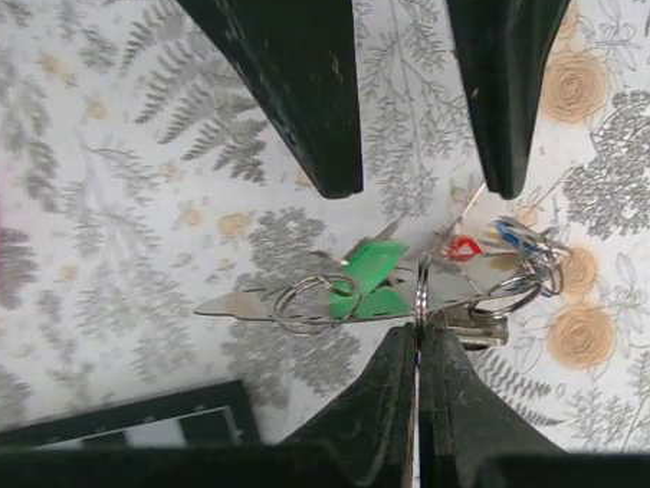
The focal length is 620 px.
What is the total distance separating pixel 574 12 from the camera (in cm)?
33.2

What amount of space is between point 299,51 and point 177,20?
0.298 metres

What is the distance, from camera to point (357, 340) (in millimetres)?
391

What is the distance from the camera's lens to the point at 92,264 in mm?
435

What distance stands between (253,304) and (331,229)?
0.228 ft

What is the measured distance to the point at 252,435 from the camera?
39.9 centimetres

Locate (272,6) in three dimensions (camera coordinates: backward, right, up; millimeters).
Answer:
(-119, -9, 44)

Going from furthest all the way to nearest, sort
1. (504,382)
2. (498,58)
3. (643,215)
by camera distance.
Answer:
(504,382), (643,215), (498,58)

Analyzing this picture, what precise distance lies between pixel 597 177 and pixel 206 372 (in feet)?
0.907

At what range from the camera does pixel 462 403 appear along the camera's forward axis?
9.1 cm

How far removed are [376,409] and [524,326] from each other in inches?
11.57

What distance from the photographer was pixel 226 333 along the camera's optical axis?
0.415 meters

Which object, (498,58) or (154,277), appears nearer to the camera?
(498,58)

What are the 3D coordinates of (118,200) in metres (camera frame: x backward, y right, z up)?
(-0.424, -0.129, 0.027)

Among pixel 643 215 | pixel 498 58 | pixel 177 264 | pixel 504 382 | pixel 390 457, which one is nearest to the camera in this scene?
pixel 390 457

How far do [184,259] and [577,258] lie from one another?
24.6 centimetres

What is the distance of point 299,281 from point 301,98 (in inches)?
10.66

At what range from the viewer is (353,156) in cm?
14.8

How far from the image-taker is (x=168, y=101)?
406 millimetres

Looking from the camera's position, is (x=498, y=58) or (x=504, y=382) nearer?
(x=498, y=58)

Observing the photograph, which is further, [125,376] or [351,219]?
[125,376]

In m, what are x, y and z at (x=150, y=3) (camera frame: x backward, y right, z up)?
(-0.401, -0.103, 0.145)

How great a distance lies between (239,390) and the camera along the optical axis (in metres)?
0.399
